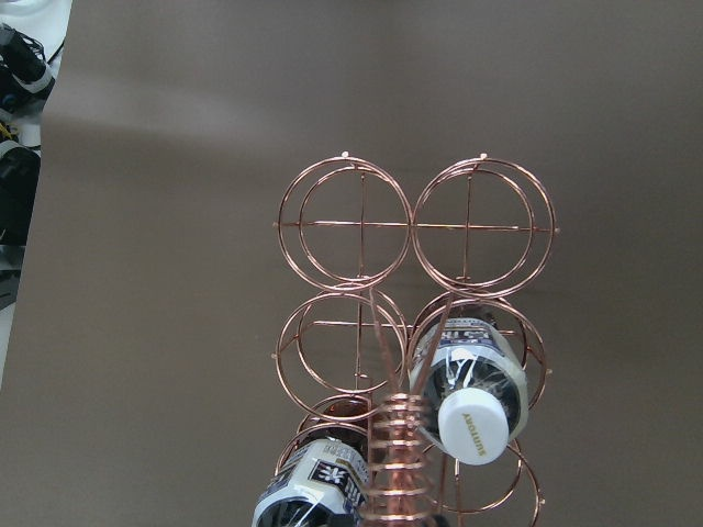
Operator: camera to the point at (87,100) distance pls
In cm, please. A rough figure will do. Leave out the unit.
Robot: 58
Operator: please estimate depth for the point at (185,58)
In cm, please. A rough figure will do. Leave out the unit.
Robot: 56
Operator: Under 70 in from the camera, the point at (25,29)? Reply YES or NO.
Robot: YES
